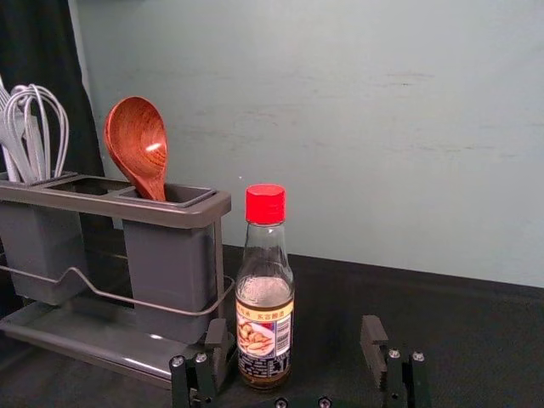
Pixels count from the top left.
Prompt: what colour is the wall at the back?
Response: The wall is a pale grey-green.

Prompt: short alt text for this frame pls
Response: Tabletop with utensil holder and sauce bottle

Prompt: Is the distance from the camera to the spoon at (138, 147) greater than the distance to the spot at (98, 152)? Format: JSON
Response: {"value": false}

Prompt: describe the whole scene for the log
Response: A grey utensil caddy stands on the left of a dark surface, holding a white whisk and a reddish-brown wooden spoon. A clear bottle with a label and a red cap stands just to its right, in front of a plain light wall. Dark gripper fingers come in from the bottom edge, one near the bottle and one further right.

